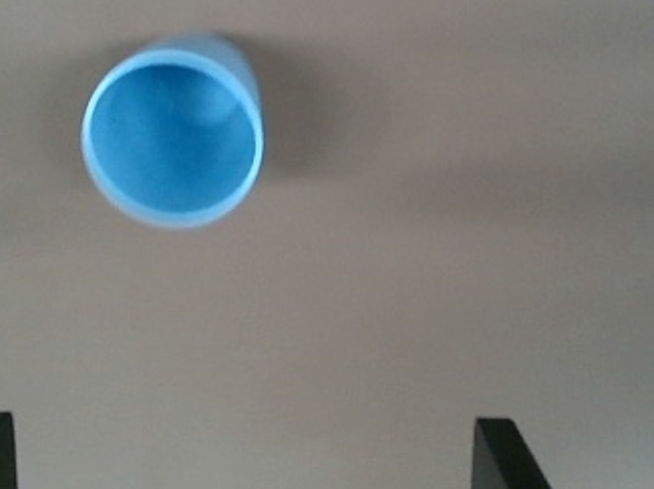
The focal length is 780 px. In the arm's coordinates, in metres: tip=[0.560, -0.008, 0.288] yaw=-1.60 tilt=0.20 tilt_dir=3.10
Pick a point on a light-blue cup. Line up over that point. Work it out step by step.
Light-blue cup: pixel (170, 137)
Going straight down, the gripper lands at: (279, 93)
Offset right in the image ≈ -0.060 m
Offset up in the image ≈ -0.019 m
Image right, in the arm's axes = (cos(yaw), sin(yaw)) = (cos(-1.60), sin(-1.60)) = (-0.029, -1.000)
Image up, in the arm's axes = (-sin(yaw), cos(yaw)) = (1.000, -0.029)
Move = offset right × image right + offset up × image up = -0.060 × (-0.029, -1.000) + (-0.019) × (1.000, -0.029) = (-0.017, 0.061) m
Target = tip + move = (0.560, -0.008) + (-0.017, 0.061) = (0.543, 0.053) m
Length of the move = √((-0.017)² + 0.061²) = 0.063 m
Already lined up (within 0.02 m)? 0.063 ≥ 0.02, so no
